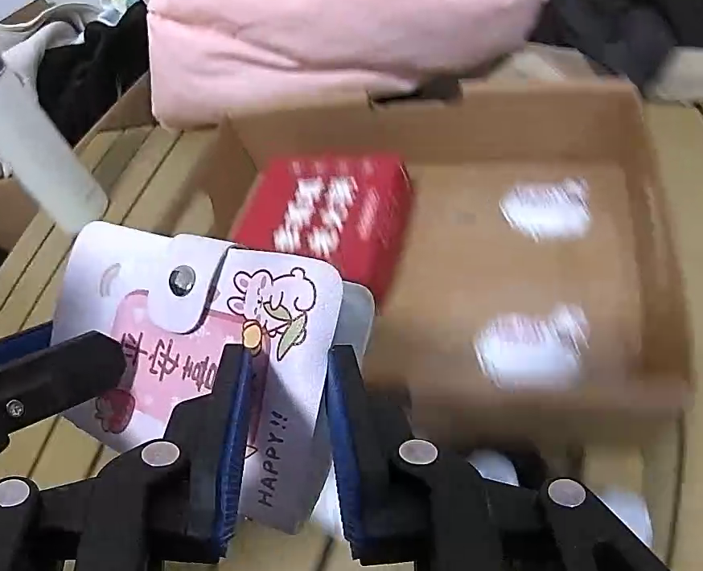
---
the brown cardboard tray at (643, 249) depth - 260 millimeters
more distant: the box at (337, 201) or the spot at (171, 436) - The box at (337, 201)
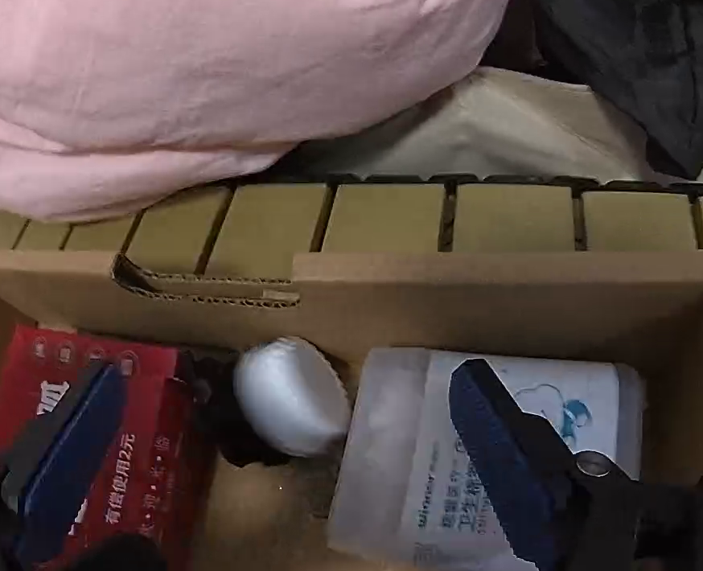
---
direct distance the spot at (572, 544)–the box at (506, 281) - 68 millimeters
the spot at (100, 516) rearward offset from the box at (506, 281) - 27 millimeters
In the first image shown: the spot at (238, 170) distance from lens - 385 millimeters
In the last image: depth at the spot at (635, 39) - 172 millimeters
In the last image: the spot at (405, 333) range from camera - 144 millimeters
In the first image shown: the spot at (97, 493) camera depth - 65 millimeters
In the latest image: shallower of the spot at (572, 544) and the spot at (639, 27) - The spot at (572, 544)
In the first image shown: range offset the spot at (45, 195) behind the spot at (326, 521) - 184 millimeters
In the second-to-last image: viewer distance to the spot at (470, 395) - 190 millimeters
